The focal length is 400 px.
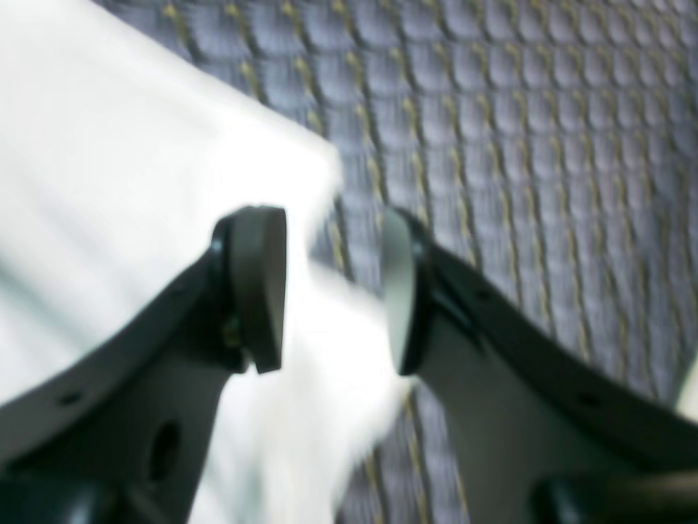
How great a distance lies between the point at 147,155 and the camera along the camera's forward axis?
0.172 m

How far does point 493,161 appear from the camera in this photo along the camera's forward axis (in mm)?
241

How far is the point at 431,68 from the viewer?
0.227m

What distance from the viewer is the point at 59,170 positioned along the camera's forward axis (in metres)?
0.159

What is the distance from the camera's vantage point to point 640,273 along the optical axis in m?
0.282

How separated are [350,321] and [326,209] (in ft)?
0.192

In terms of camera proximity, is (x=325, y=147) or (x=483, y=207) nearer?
(x=325, y=147)

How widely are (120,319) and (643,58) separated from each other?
14.62 inches

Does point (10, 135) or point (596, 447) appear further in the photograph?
point (10, 135)

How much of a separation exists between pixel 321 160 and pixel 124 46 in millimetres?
100

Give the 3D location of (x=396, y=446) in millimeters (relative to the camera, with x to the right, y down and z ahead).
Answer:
(25, 100, 217)

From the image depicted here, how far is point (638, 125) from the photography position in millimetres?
286

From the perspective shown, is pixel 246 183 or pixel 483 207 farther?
pixel 483 207

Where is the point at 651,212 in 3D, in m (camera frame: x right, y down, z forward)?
(0.212, -0.035, 0.287)

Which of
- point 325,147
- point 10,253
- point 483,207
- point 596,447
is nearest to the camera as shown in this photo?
point 596,447

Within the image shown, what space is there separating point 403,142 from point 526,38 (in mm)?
114

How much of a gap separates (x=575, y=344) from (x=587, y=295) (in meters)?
0.033

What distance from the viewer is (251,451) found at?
7.34 inches

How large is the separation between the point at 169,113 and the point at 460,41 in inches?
6.66

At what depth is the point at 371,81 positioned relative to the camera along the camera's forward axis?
0.214 meters

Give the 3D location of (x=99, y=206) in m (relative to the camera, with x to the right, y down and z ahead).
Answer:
(-0.106, -0.024, 0.164)

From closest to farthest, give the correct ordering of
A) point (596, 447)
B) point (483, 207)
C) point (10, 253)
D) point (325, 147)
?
point (596, 447)
point (10, 253)
point (325, 147)
point (483, 207)

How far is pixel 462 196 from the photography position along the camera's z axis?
0.233 metres
